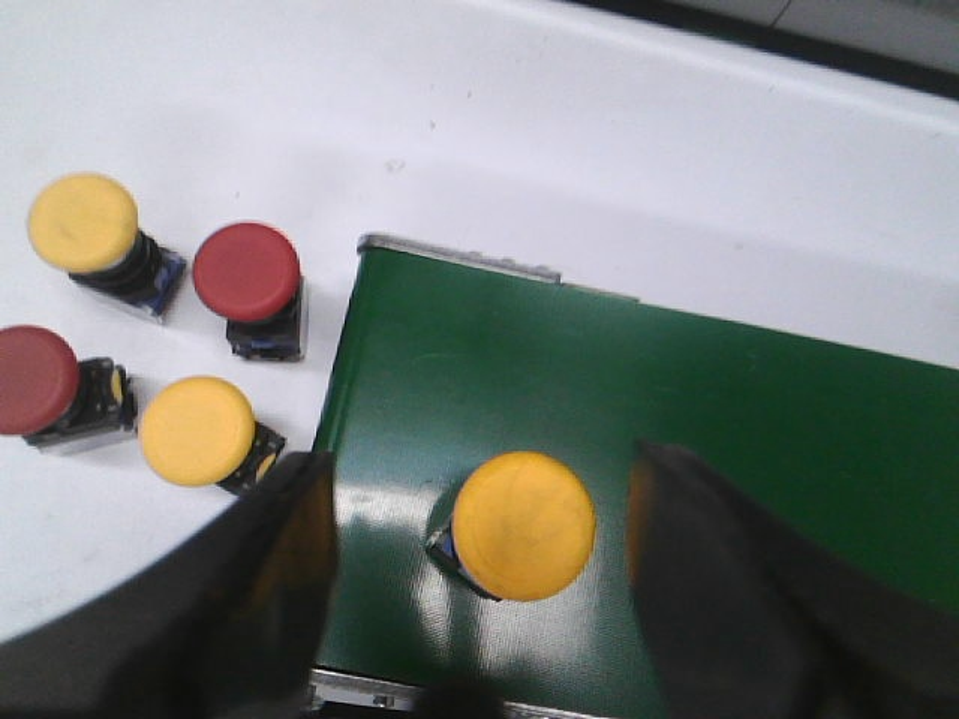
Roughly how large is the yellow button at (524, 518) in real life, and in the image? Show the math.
True size: about 3.8 cm
Edges: (524, 453), (524, 599)
Apparent size = 599 - 453 = 146 px
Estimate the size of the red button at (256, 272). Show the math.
True size: about 3.8 cm
Edges: (194, 272), (300, 272)
Apparent size = 300 - 194 = 106 px
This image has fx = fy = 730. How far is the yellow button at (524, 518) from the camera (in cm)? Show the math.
Distance from the camera = focal length * true size / apparent size = 730 * 3.8 / 146 = 19.0 cm
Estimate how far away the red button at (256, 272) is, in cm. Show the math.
Distance from the camera = focal length * true size / apparent size = 730 * 3.8 / 106 = 26.2 cm
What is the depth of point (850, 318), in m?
0.375
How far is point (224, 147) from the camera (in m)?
0.363
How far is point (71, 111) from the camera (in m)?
0.359
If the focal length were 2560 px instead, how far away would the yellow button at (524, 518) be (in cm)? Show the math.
Distance from the camera = focal length * true size / apparent size = 2560 * 3.8 / 146 = 66.6 cm
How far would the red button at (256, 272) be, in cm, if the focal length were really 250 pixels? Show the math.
Distance from the camera = focal length * true size / apparent size = 250 * 3.8 / 106 = 9.0 cm
